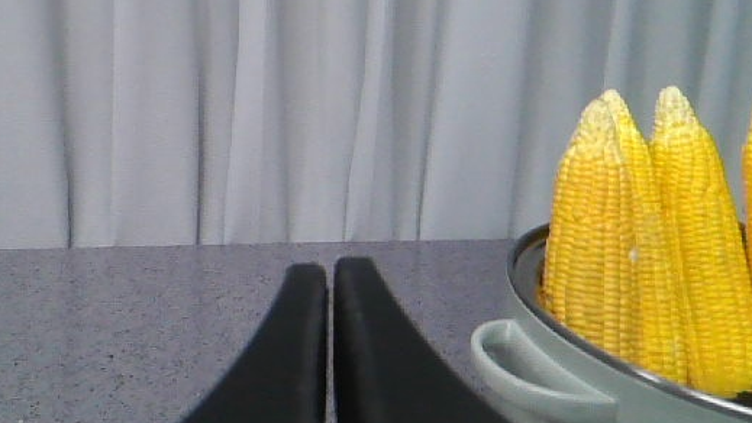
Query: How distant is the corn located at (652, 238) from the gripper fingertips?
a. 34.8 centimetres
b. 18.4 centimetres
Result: a
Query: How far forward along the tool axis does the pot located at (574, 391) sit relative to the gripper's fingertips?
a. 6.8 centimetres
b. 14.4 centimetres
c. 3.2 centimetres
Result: b
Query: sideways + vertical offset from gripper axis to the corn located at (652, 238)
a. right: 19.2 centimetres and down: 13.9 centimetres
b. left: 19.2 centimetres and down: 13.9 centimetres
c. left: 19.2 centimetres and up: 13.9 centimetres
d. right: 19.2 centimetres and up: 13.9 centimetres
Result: a
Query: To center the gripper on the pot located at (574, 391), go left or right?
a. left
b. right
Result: b
